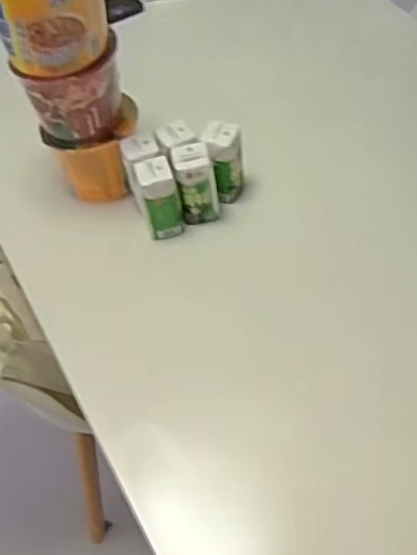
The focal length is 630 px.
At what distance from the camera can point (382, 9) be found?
1.24 metres

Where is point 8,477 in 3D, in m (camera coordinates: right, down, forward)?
(-0.750, 0.750, 2.310)

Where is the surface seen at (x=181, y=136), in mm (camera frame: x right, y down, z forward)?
(-35, -182, 850)

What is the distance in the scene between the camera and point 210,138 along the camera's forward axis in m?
0.84

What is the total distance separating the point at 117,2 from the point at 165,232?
0.59m

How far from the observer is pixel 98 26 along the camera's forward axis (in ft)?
2.50

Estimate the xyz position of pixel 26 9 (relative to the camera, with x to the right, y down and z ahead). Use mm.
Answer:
(-189, -276, 695)

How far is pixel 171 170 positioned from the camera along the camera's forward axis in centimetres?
82.1

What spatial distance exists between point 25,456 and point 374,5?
1896 millimetres

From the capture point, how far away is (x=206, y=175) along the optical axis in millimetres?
825

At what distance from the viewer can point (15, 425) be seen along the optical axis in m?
2.31

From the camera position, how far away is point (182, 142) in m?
0.85

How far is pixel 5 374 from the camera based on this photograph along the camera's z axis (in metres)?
0.88

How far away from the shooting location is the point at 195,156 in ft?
2.70

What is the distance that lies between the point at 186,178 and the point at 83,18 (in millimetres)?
214
